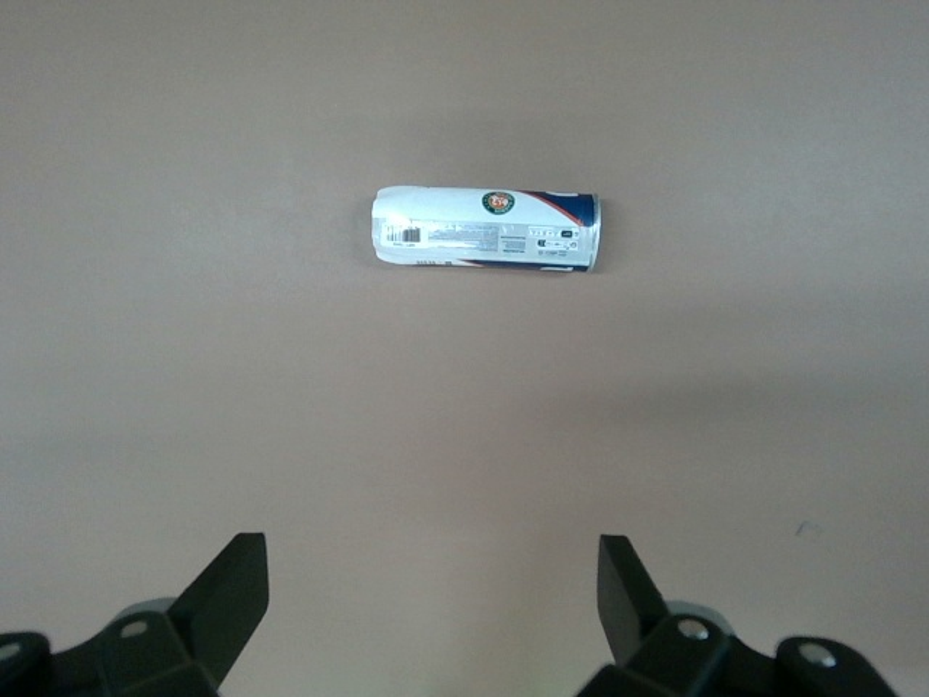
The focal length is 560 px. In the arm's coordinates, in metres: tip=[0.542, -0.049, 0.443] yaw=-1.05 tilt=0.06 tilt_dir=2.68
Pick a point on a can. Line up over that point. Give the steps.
Can: pixel (424, 225)
Where the gripper would land: (480, 362)
Gap right in the image ≈ -0.045 m
Gap up in the image ≈ 0.138 m
Image right, in the arm's axes = (cos(yaw), sin(yaw)) = (cos(-1.05), sin(-1.05)) = (0.498, -0.867)
Image up, in the arm's axes = (-sin(yaw), cos(yaw)) = (0.867, 0.498)
Move = gap right · image right + gap up · image up = -0.045 · (0.498, -0.867) + 0.138 · (0.867, 0.498) = (0.097, 0.108) m
Goal = tip + move = (0.542, -0.049) + (0.097, 0.108) = (0.639, 0.059) m
Length of the move = √(0.097² + 0.108²) = 0.145 m
Lined up before moving (within 0.02 m)? 0.145 ≥ 0.02, so no
